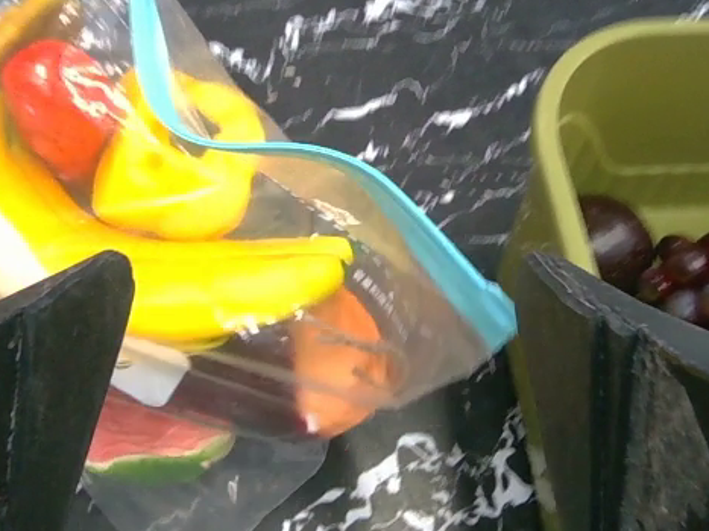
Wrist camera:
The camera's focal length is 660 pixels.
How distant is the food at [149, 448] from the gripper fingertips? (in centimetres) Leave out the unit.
16.8
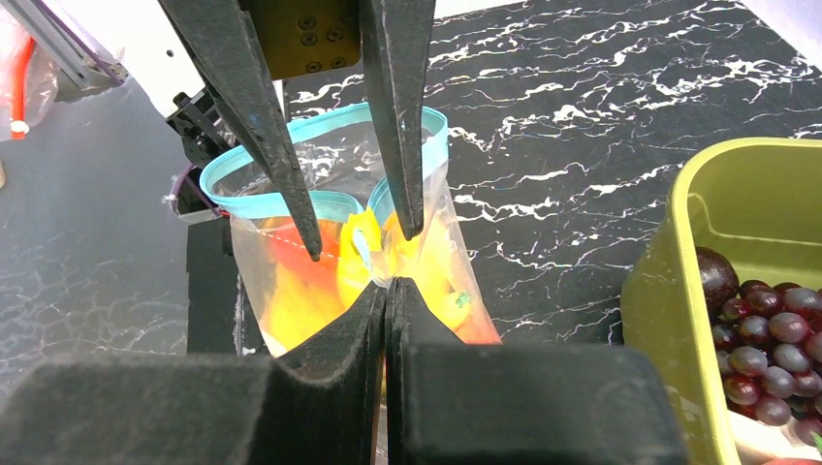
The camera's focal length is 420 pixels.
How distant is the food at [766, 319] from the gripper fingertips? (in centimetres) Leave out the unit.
30.7
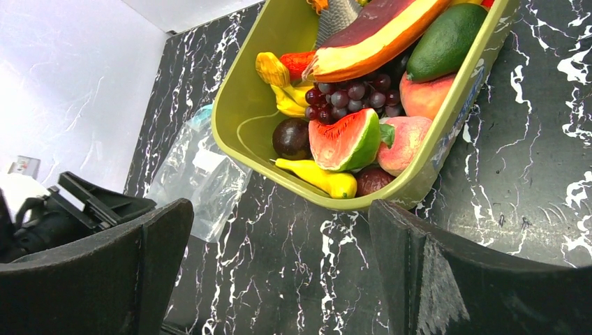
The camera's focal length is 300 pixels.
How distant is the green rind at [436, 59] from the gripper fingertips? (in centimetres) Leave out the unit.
24.5
